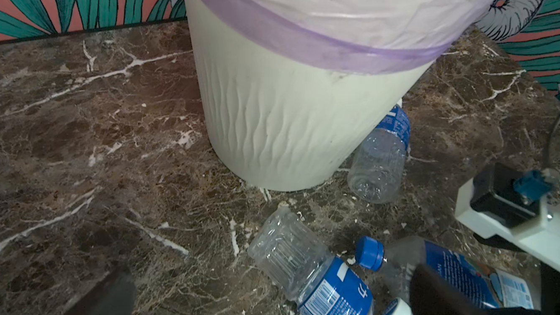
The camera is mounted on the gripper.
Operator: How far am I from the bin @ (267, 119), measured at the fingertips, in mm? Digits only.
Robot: 161
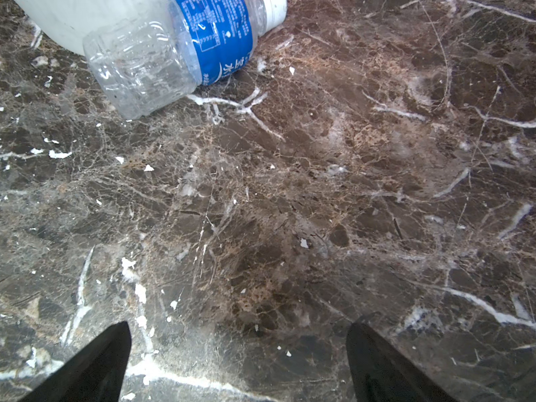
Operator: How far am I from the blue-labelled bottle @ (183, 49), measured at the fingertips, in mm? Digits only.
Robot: 179
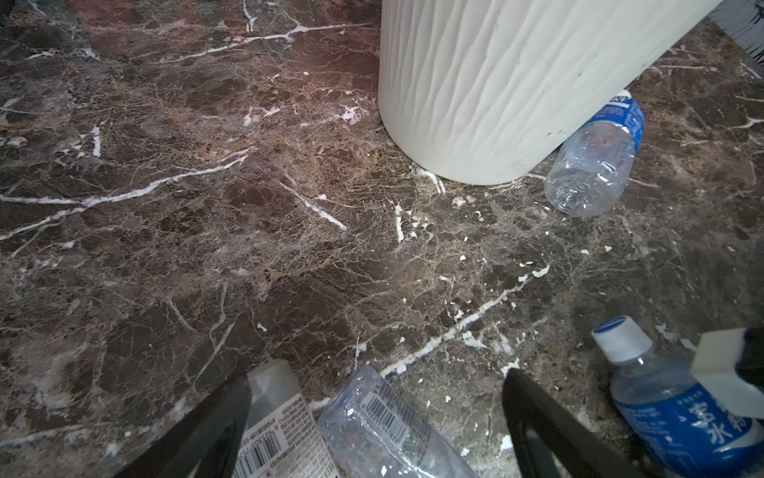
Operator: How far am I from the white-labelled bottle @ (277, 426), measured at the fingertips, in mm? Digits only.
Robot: 95
